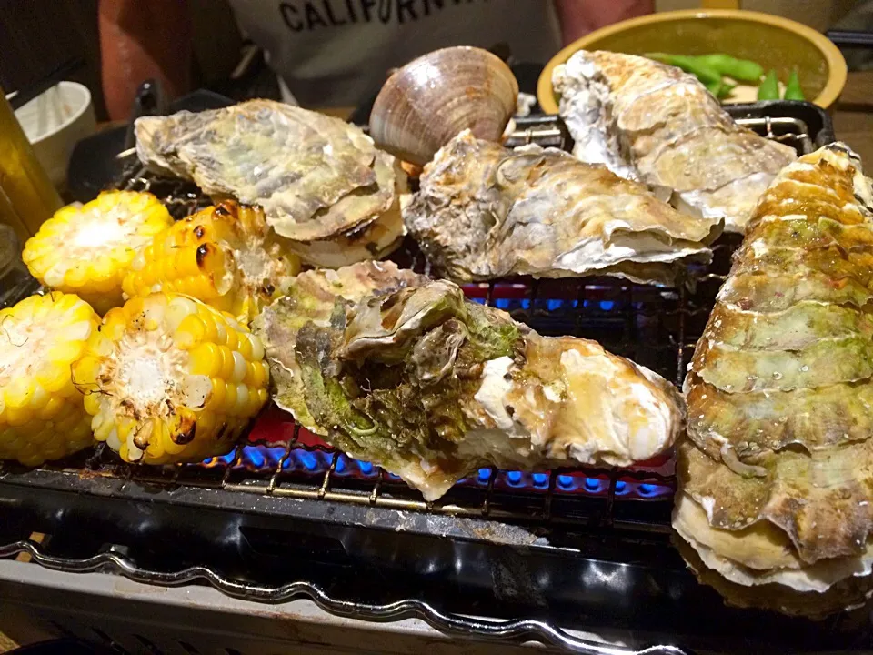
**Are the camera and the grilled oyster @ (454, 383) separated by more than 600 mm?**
Nope.

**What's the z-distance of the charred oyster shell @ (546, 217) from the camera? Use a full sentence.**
In camera coordinates, the charred oyster shell @ (546, 217) has a depth of 332 mm.

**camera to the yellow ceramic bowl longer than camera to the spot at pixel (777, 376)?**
Yep.

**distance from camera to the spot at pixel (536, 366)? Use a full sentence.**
The camera sees the spot at pixel (536, 366) at a depth of 280 mm.

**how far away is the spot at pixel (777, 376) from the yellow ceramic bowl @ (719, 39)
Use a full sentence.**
A string stretched from the yellow ceramic bowl @ (719, 39) to the spot at pixel (777, 376) would measure 290 mm.

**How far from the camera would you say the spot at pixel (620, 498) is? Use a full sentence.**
Seen from the camera, the spot at pixel (620, 498) lies at a depth of 296 mm.

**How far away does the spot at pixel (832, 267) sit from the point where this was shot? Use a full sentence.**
Measured from the camera, the spot at pixel (832, 267) is 285 mm away.

